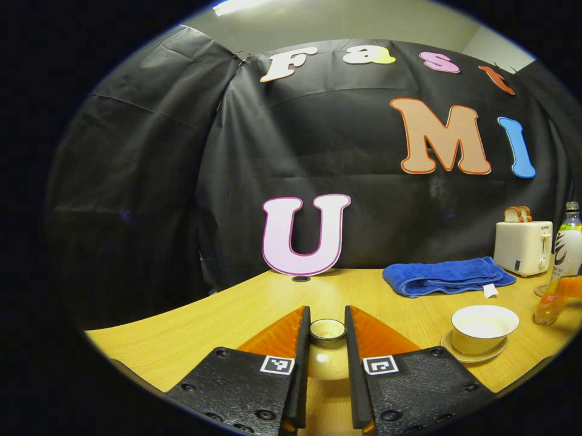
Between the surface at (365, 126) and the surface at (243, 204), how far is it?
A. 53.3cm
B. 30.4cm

A. 53.3cm

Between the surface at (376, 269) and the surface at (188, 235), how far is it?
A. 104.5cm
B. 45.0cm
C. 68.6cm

C. 68.6cm

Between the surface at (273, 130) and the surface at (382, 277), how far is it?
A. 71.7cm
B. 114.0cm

A. 71.7cm

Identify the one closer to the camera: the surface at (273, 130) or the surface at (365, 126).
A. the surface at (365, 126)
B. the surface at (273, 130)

A. the surface at (365, 126)

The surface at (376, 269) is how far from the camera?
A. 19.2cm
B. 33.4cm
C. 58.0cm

C. 58.0cm

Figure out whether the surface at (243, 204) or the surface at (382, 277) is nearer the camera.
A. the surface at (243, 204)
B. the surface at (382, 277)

B. the surface at (382, 277)

